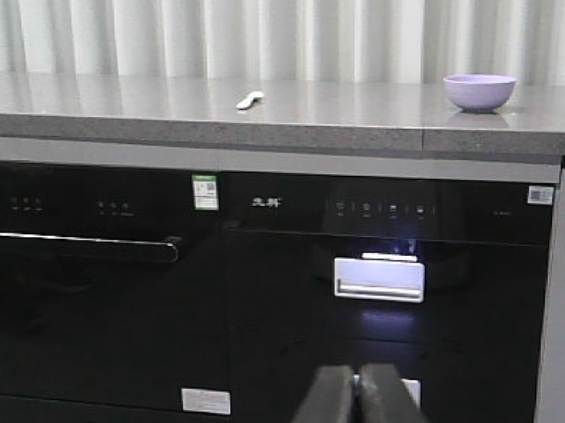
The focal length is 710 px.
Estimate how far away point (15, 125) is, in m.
1.288
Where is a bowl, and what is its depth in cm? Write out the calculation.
Location: (475, 92)
Endpoints: (448, 93), (511, 93)
Size in the image = 511 - 448 = 63 px
Actual size ≈ 11.2 cm
Depth = focal length × actual size / size in the image = 710 × 11.2 / 63 = 126.2 cm
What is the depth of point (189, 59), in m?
1.884
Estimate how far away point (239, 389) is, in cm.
140.2
